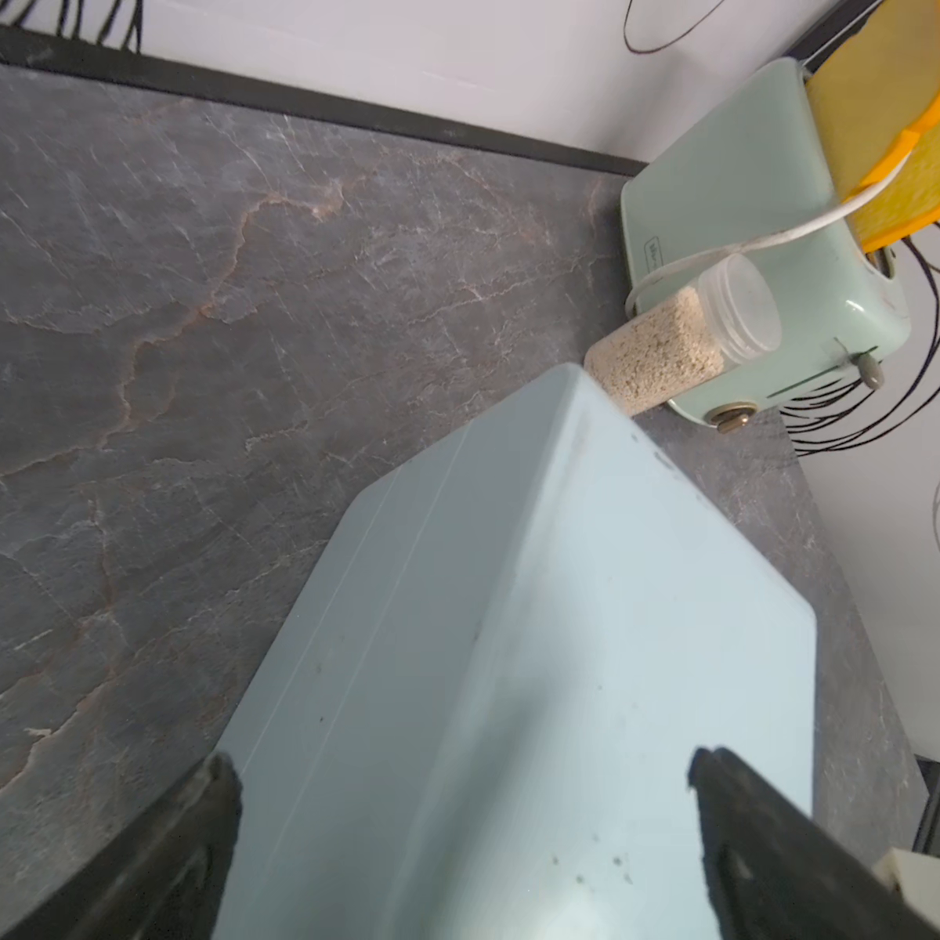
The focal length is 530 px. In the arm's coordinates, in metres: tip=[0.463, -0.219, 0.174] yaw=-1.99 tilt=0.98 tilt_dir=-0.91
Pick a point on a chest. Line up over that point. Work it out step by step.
Chest: at (533, 651)
Where the gripper would land: (463, 771)
Error right in the picture ≈ 0.018 m
Error up in the picture ≈ 0.021 m
Picture right, in the arm's axes = (cos(yaw), sin(yaw)) = (cos(-1.99), sin(-1.99)) = (-0.407, -0.913)
Picture up, in the arm's axes = (-sin(yaw), cos(yaw)) = (0.913, -0.407)
Move = error right × picture right + error up × picture up = 0.018 × (-0.407, -0.913) + 0.021 × (0.913, -0.407) = (0.012, -0.025) m
Goal = tip + move = (0.463, -0.219) + (0.012, -0.025) = (0.475, -0.244) m
Distance to move = √(0.012² + (-0.025)²) = 0.028 m
Lined up to begin with (within 0.02 m)? 0.028 ≥ 0.02, so no
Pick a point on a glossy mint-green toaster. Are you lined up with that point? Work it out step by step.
Glossy mint-green toaster: at (751, 204)
Where the gripper would land: (463, 771)
Error right in the picture ≈ 0.278 m
Error up in the picture ≈ 0.318 m
Picture right, in the arm's axes = (cos(yaw), sin(yaw)) = (cos(-1.99), sin(-1.99)) = (-0.407, -0.913)
Picture up, in the arm's axes = (-sin(yaw), cos(yaw)) = (0.913, -0.407)
Move = error right × picture right + error up × picture up = 0.278 × (-0.407, -0.913) + 0.318 × (0.913, -0.407) = (0.177, -0.383) m
Goal = tip + move = (0.463, -0.219) + (0.177, -0.383) = (0.640, -0.602) m
Distance to move = √(0.177² + (-0.383)²) = 0.422 m
Lined up (within 0.02 m)? 0.422 ≥ 0.02, so no
